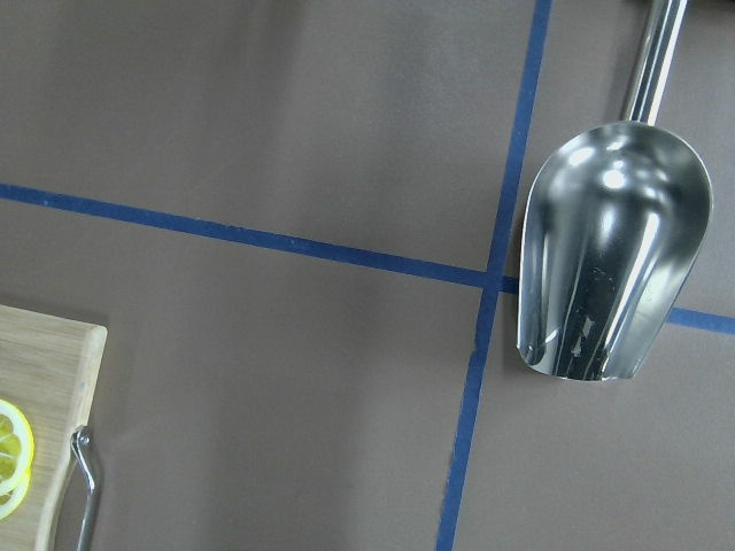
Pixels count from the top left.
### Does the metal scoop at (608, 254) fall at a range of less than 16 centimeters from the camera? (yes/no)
No

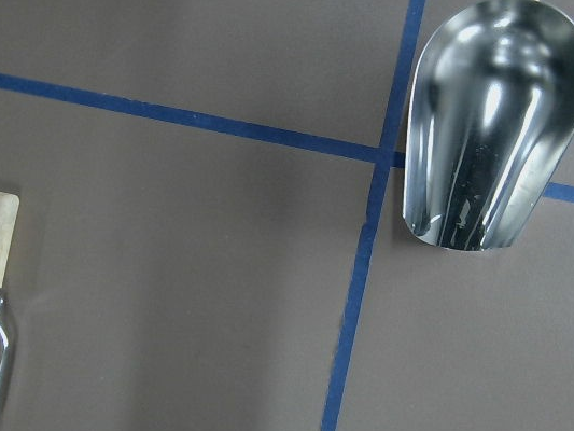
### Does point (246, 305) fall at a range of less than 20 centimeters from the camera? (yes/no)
No

